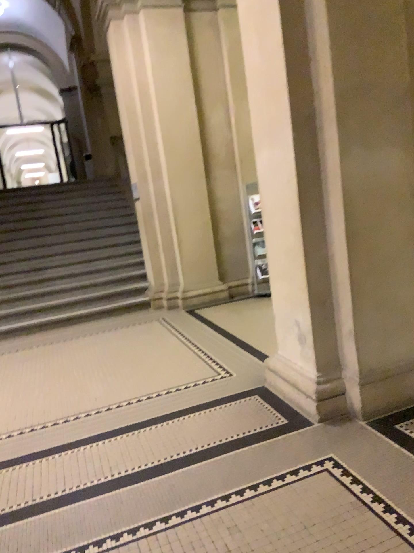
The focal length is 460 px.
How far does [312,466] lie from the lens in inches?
96.3

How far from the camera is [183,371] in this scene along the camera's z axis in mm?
4082

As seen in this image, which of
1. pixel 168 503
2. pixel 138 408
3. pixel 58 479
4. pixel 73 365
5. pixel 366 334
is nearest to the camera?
pixel 168 503

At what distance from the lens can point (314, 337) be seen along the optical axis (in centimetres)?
294

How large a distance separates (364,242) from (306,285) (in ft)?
1.44

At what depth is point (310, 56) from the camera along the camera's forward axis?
267cm

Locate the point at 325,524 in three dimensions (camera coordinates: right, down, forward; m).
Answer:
(0.53, 1.12, 2.02)

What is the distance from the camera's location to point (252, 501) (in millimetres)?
2242

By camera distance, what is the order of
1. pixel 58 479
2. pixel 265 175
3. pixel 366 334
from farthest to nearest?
pixel 265 175 → pixel 366 334 → pixel 58 479

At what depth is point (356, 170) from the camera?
8.86ft

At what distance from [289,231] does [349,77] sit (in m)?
0.96

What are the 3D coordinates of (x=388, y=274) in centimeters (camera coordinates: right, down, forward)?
(114, 2, 286)

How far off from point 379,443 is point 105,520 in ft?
5.03

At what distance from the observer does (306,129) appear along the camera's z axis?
2.78m

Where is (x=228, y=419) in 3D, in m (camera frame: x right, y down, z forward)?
(0.15, 1.00, 3.10)

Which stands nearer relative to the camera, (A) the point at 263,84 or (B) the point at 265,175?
(A) the point at 263,84

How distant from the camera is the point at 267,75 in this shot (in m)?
2.87

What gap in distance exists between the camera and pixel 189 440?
287 cm

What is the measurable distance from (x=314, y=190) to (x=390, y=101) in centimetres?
67

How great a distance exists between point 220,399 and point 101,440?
2.95 ft

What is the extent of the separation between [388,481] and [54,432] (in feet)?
7.26

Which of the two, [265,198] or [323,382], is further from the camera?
[265,198]

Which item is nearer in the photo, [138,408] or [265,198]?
[265,198]
